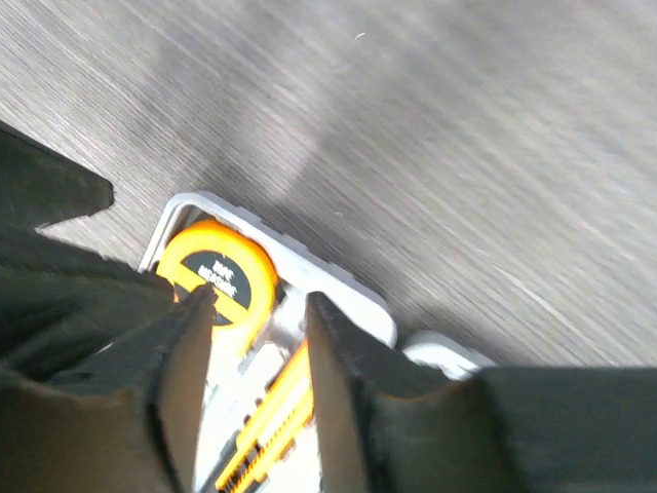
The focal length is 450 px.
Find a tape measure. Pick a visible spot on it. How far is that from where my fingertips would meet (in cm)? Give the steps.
Where the fingertips would meet: at (258, 298), depth ≈ 14.9 cm
Tape measure: at (208, 256), depth ≈ 20.5 cm
Forward = object depth - fingertip depth = 20.5 - 14.9 = 5.6 cm
Right of the fingertips ≈ -2.4 cm
Down from the fingertips ≈ -1.3 cm
Distance = √(forward² + right² + down²) = √(5.6² + (-2.4)² + (-1.3)²) = 6.2 cm
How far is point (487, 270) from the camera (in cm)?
19.8
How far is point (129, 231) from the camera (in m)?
0.247
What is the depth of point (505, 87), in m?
0.174
